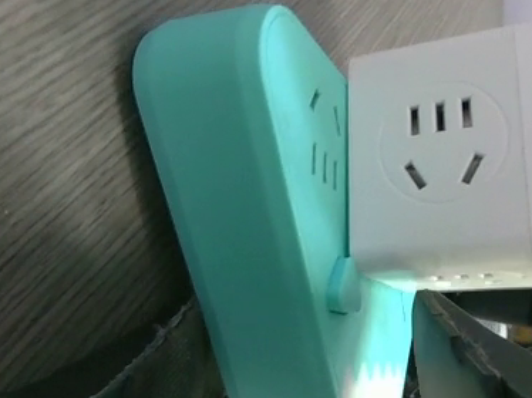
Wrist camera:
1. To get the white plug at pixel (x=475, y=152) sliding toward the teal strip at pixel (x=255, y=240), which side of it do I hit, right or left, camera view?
right
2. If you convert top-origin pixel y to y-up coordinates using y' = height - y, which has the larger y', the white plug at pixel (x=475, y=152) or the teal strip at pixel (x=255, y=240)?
the white plug
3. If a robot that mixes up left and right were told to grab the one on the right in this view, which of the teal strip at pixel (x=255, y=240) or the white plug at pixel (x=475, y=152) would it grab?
the teal strip
